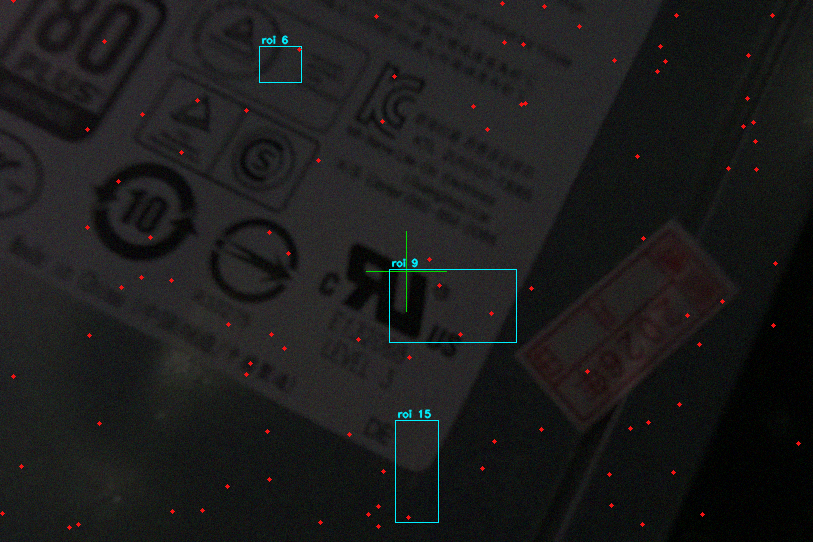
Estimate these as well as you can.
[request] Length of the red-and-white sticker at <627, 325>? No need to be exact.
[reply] 15 mm
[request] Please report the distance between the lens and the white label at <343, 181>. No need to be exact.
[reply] 42 mm
